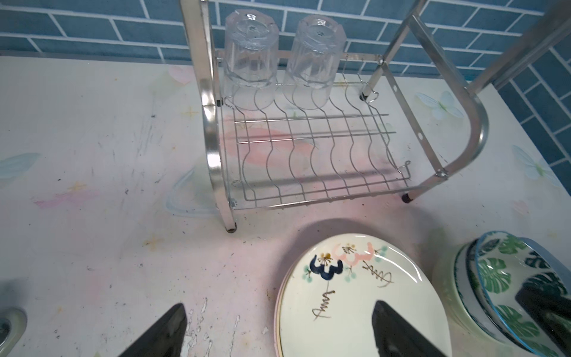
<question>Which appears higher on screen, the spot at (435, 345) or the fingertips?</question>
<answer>the fingertips</answer>
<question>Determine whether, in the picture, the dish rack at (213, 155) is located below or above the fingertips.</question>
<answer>above</answer>
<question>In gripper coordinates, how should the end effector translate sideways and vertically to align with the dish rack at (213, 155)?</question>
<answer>53 mm left / 39 mm up</answer>
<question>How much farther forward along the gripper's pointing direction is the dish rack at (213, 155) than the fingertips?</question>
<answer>approx. 106 mm</answer>
